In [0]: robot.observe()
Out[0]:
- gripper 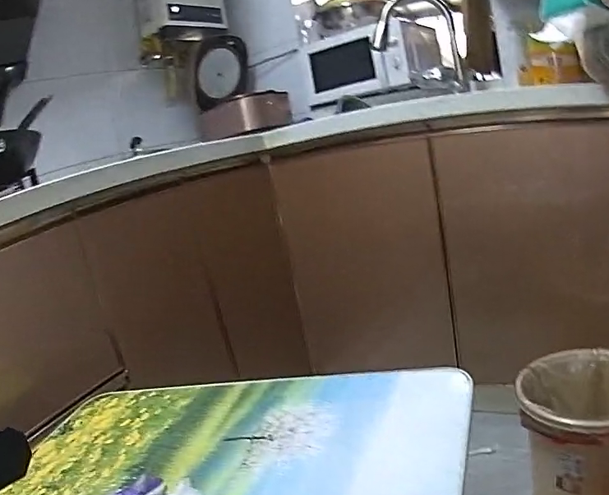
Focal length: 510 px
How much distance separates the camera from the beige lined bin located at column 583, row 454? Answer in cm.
65.9 cm
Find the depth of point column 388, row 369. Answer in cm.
132.9 cm
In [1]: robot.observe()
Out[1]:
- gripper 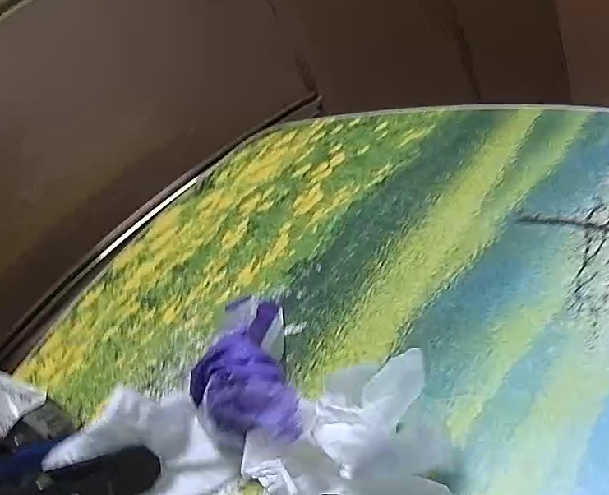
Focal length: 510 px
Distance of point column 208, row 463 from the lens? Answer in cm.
17.4 cm
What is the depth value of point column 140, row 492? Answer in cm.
16.3 cm
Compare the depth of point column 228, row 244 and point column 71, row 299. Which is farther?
point column 71, row 299
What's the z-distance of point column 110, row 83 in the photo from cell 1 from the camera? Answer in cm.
52.5 cm
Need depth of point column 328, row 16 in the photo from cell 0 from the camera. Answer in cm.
177.9 cm
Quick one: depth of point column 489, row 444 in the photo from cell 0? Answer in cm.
107.4 cm
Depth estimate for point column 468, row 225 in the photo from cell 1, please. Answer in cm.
23.2 cm
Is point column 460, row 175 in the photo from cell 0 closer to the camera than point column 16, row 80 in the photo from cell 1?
no
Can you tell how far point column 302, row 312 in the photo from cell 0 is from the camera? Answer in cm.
143.1 cm
